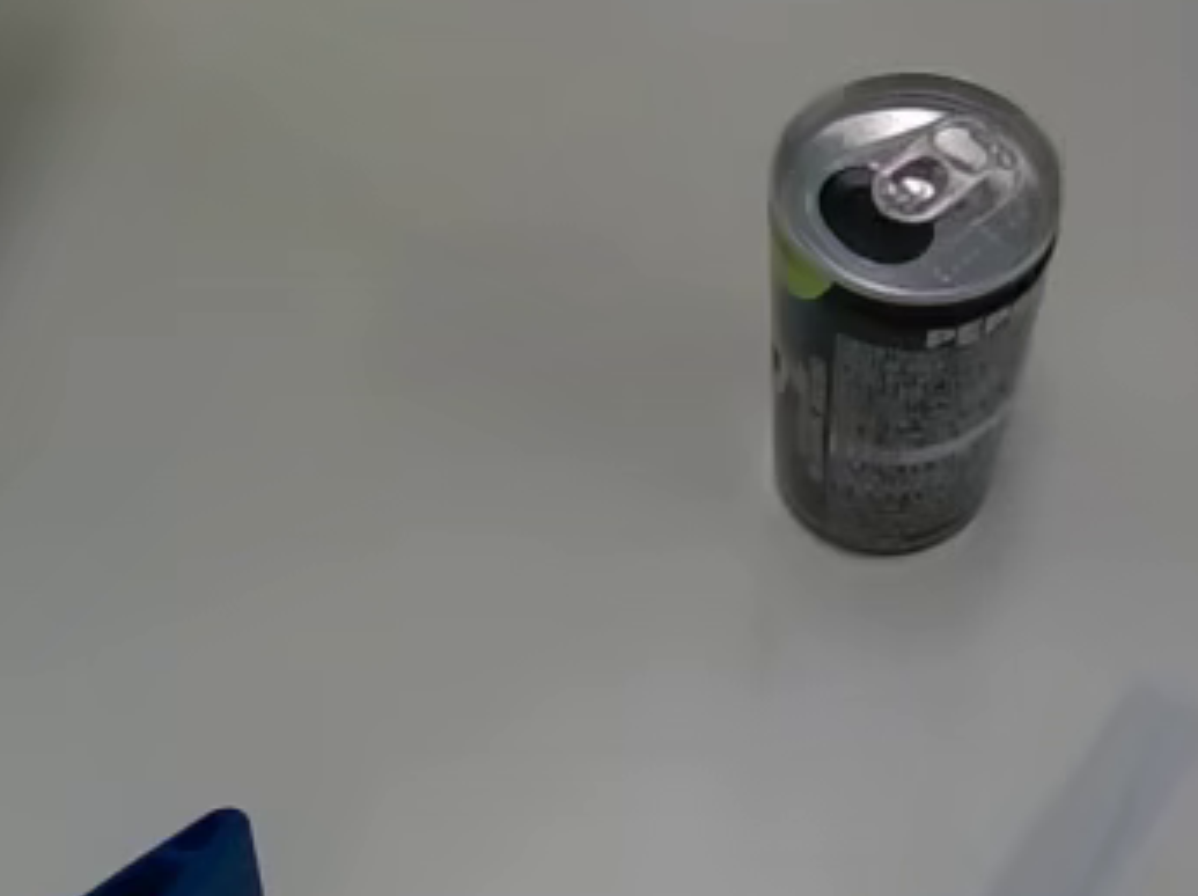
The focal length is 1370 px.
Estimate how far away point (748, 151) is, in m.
0.38
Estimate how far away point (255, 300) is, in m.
0.35
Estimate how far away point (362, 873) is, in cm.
28.1
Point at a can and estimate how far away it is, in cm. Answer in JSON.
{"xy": [908, 258], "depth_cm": 23.4}
